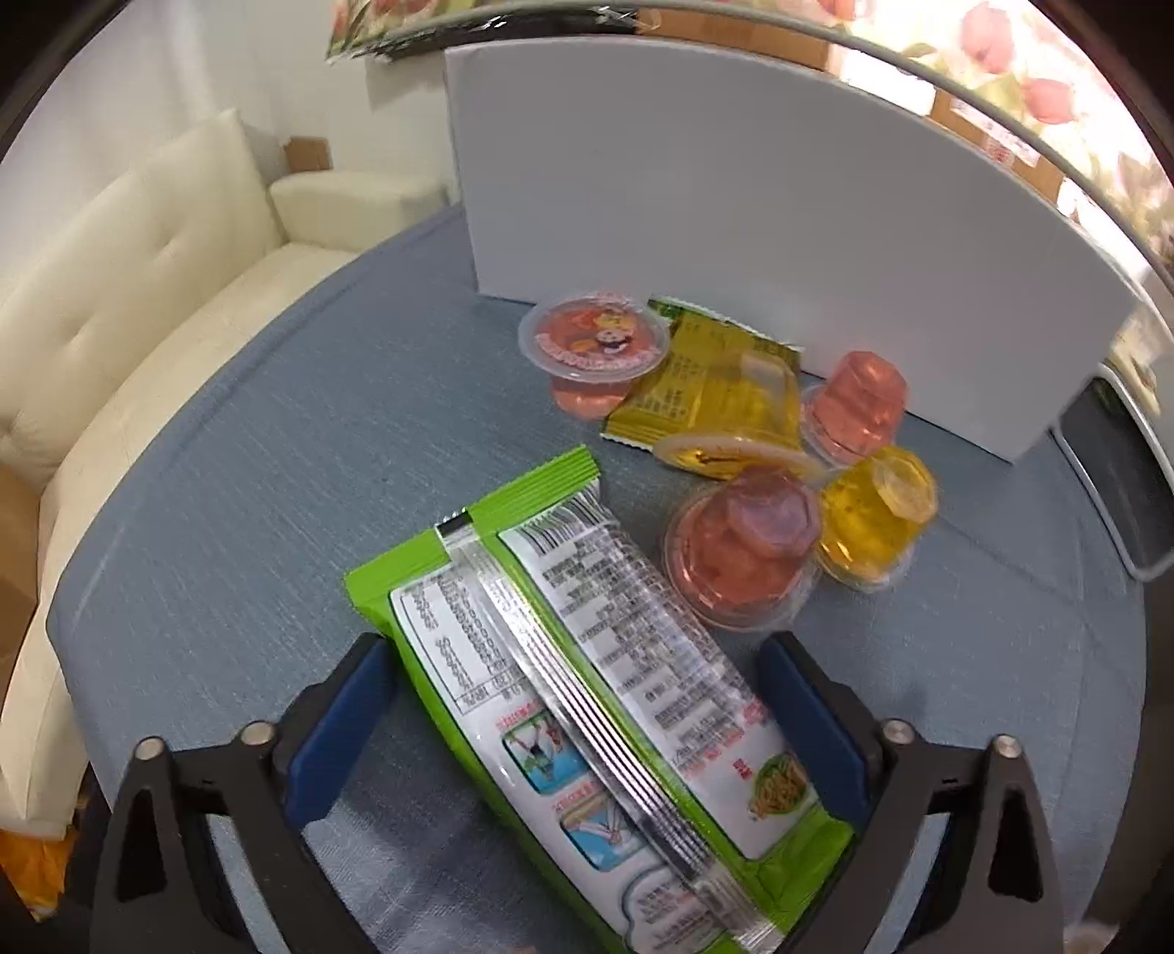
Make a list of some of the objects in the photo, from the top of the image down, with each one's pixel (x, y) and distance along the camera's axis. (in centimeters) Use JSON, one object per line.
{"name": "red jelly cup", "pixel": [593, 348], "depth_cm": 12.9}
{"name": "yellow snack packet", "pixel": [723, 398], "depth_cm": 12.5}
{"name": "red jelly cup", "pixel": [858, 411], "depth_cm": 12.8}
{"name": "red jelly cup", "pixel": [739, 552], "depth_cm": 10.1}

